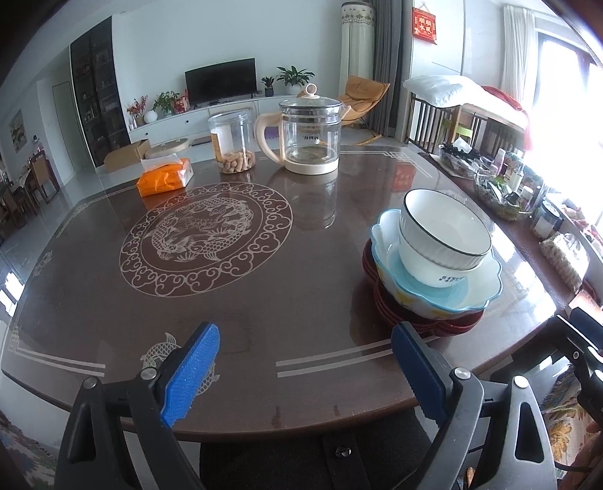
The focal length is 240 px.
How far away does the blue-rimmed scalloped dish at (480, 288) sit from the point where this was shot? A rough figure will do. Answer in a sentence. Answer: Its depth is about 21 centimeters.
From where this photo was taken, how far away is the spot at pixel (415, 280)? A rough figure will do. Answer in a sentence. Answer: It's 24 centimeters away.
Out of the spot at pixel (320, 220) and the orange tissue pack at (165, 177), which one is the farther away? Answer in a sentence. Answer: The farther one is the orange tissue pack at (165, 177).
What's the z-distance of the dark table at (263, 303) from the camera? A rough figure will do. Tell me briefly. Answer: Depth: 30 centimeters.
Estimate the distance between the camera and the spot at pixel (250, 195). A rough figure will do. Answer in a sentence. Answer: That's 50 centimeters.
Check: the spot at pixel (414, 276) nearer than 60 centimeters to camera? Answer: Yes
Which of these is closer to the viewer: the spot at pixel (250, 107) or the spot at pixel (105, 232)? Tell me briefly. Answer: The spot at pixel (105, 232), by the look of it.
